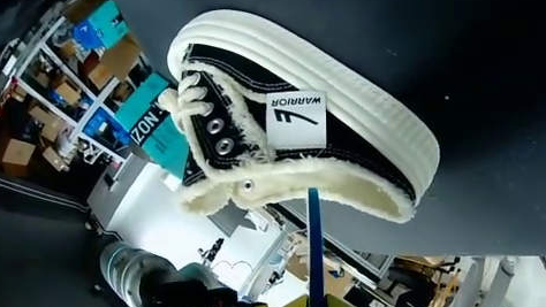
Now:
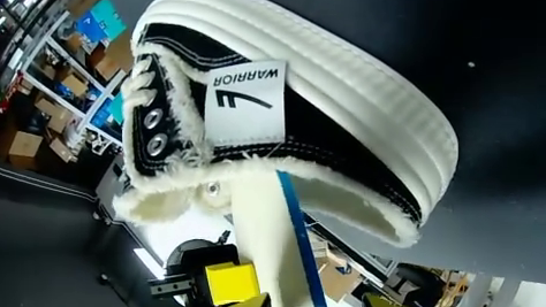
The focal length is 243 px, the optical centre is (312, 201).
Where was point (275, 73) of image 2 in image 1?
[319, 100]
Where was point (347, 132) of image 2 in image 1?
[368, 143]
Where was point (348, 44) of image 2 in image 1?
[365, 80]
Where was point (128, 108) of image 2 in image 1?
[184, 116]
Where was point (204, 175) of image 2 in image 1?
[271, 169]
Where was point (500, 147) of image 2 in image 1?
[468, 149]
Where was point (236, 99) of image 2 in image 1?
[291, 117]
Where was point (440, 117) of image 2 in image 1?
[429, 134]
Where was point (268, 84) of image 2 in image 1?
[314, 108]
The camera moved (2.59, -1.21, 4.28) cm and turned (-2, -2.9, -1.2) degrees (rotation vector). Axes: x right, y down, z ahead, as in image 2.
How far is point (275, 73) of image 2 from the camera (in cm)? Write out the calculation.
In image 1: (319, 100)
Lens distortion: too large to triangulate
Depth: about 8.6 cm
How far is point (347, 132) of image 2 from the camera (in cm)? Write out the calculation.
In image 1: (368, 143)
Lens distortion: small
Corrected for the turn = (368, 143) rotated by (2, 2.9, 1.2) degrees = (383, 134)
Disparity in x = 383 - 347 = 36 px
Pixels from centre = 383 - 312 = 71 px
Depth = (focal length * move right - pixels from centre * move ahead) / disparity = (243 * 2.59 - 71 * 4.28) / 36 = (629.37 - 303.88) / 36 = 325.49 / 36 = 9.0 cm
